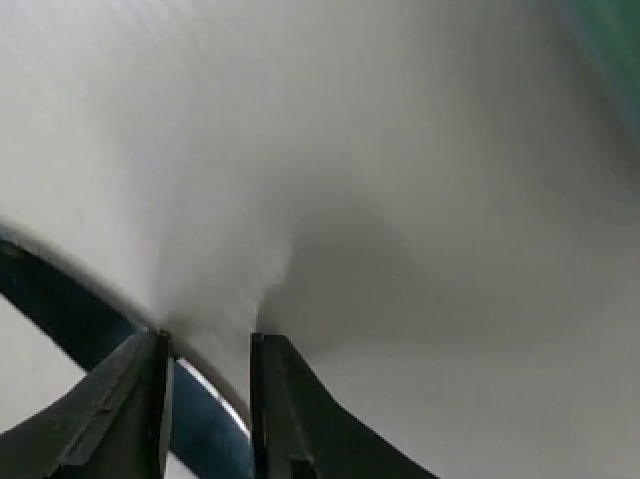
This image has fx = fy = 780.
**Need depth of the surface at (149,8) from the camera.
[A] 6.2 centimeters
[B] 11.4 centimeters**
B

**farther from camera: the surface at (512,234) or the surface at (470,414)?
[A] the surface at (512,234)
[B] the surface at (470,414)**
B

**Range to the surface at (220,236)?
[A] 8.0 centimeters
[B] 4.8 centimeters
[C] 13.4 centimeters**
C

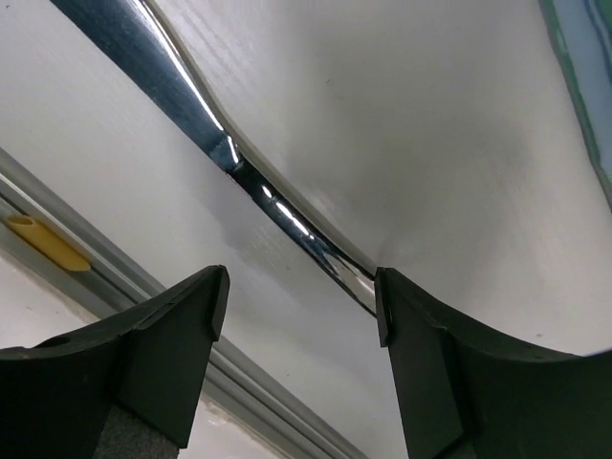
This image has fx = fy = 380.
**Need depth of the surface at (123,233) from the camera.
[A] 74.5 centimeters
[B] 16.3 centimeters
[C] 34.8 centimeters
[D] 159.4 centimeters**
B

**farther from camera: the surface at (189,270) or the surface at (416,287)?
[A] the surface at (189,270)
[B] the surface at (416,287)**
A

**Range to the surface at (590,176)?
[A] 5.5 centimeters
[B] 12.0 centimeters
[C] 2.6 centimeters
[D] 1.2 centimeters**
B

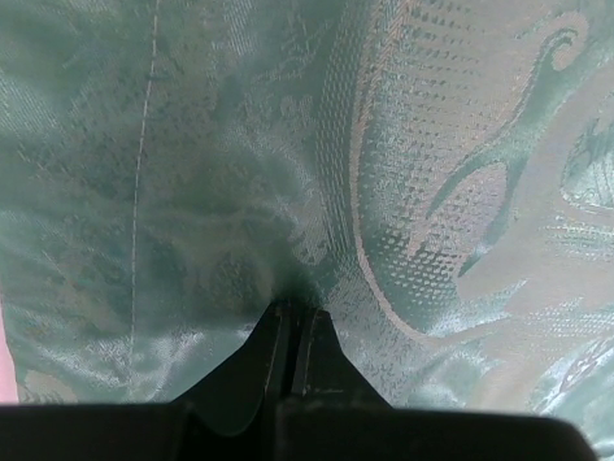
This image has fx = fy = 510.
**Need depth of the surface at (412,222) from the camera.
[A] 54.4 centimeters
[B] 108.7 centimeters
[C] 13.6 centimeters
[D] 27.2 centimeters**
C

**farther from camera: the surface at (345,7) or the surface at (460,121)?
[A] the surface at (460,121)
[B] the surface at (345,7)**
A

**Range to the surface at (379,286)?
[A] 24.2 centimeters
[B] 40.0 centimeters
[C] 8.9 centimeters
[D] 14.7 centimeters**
D

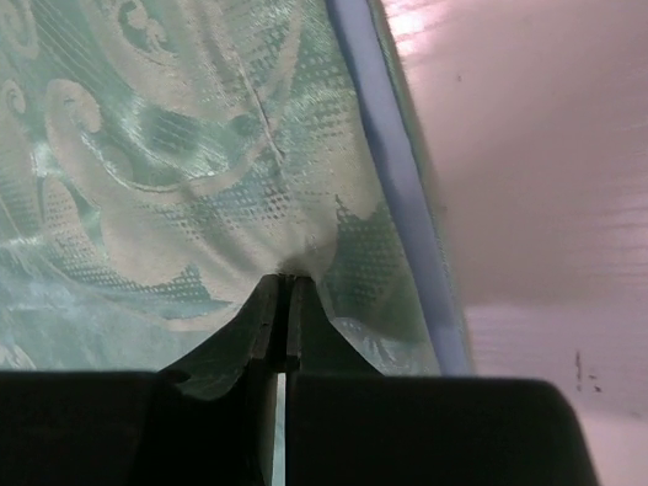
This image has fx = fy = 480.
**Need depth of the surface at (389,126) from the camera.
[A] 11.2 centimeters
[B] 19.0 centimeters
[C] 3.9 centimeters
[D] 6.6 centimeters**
A

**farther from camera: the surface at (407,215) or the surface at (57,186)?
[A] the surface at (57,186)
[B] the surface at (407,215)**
A

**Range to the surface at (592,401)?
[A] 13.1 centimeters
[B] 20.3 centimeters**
A

